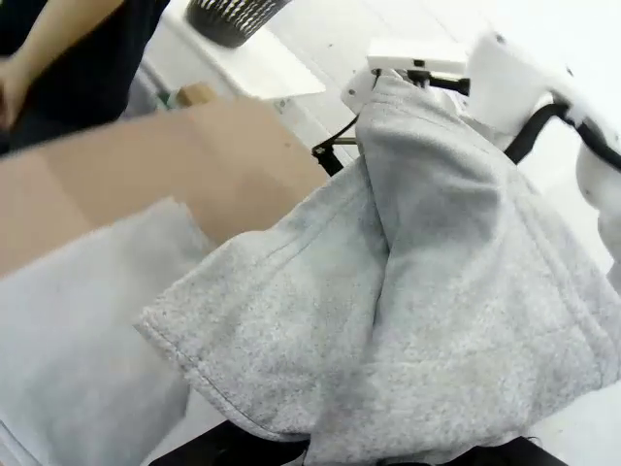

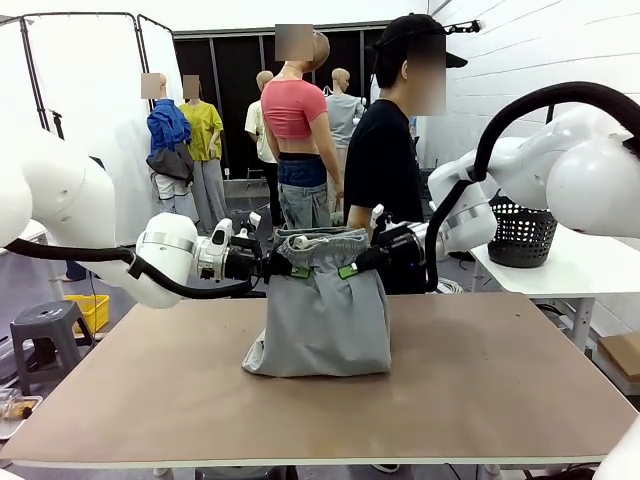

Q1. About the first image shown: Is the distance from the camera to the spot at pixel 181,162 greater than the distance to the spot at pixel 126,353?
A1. Yep.

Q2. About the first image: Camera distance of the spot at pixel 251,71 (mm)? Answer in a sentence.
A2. The spot at pixel 251,71 appears at a camera distance of 803 mm.

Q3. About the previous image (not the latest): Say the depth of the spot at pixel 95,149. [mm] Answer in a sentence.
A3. The image puts the spot at pixel 95,149 at a depth of 354 mm.

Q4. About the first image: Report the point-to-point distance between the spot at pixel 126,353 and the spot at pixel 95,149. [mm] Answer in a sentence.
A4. The segment joining the spot at pixel 126,353 and the spot at pixel 95,149 has a length of 241 mm.

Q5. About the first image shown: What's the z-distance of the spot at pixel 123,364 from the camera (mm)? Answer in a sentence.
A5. The camera sees the spot at pixel 123,364 at a depth of 261 mm.

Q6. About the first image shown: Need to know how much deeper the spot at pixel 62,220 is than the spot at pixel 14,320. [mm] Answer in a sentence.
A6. Subtracting the depth of the spot at pixel 14,320 from that of the spot at pixel 62,220 gives 79 mm.

